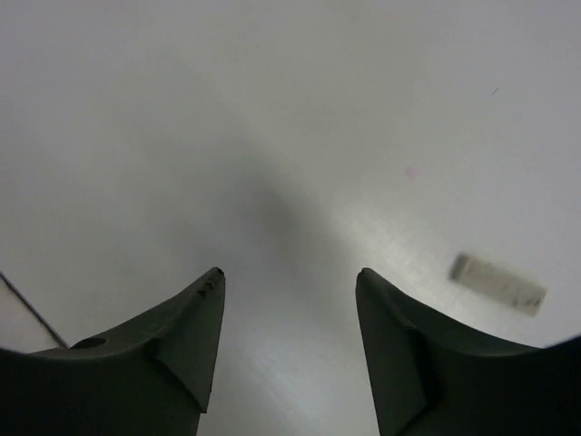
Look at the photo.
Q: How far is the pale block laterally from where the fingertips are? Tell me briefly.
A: Looks like 132 mm right.
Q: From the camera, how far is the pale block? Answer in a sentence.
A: The depth is 227 mm.
